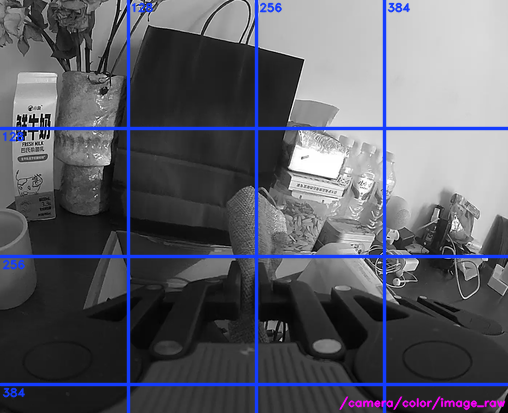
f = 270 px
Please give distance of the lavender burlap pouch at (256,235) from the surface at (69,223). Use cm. 37.3 cm
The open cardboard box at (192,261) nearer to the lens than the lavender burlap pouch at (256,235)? no
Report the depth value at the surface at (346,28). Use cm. 45.5 cm
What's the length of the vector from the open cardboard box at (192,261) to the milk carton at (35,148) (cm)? 29.0 cm
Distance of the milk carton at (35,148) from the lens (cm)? 29.8 cm
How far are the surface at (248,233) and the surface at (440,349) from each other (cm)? 11.5 cm
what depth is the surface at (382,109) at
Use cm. 54.2 cm
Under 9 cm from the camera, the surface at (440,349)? yes
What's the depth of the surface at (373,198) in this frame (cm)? 57.2 cm
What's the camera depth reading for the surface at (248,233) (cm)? 15.1 cm
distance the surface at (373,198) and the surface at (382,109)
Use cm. 20.5 cm
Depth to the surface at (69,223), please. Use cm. 37.1 cm
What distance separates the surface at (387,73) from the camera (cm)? 51.0 cm
